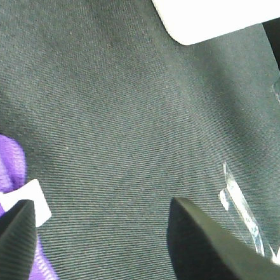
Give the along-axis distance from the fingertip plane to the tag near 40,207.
About 8.2 centimetres.
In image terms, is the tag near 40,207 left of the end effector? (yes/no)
Yes
